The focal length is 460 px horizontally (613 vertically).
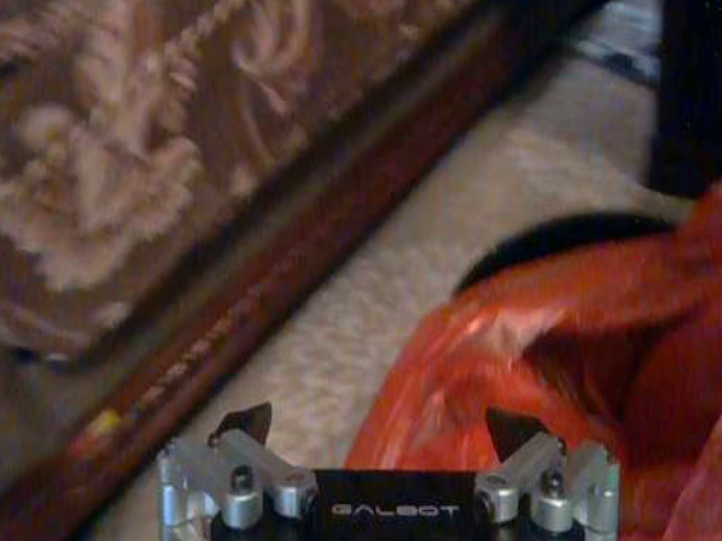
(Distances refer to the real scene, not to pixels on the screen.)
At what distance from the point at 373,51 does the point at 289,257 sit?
0.272m

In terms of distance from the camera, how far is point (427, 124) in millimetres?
887

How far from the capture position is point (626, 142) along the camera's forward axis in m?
0.882

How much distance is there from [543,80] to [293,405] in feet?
2.827

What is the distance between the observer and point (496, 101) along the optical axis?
45.19 inches

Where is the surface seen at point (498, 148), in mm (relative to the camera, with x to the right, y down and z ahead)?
(302, -202, 1018)

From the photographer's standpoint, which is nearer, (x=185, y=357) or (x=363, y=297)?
(x=185, y=357)

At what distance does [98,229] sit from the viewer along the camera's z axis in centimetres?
48.8

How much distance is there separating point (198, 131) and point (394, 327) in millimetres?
393

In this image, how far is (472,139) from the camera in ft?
3.502

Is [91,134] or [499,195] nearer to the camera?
[91,134]

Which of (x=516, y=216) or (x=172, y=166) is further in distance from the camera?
(x=516, y=216)

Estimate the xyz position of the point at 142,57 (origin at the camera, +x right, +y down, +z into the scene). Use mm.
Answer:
(-242, -178, 509)

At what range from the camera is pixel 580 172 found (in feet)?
2.864

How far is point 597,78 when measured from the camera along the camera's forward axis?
1.067 meters

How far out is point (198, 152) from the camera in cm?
54.2

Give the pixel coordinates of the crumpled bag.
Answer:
(636, 386)

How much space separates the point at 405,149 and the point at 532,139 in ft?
1.042
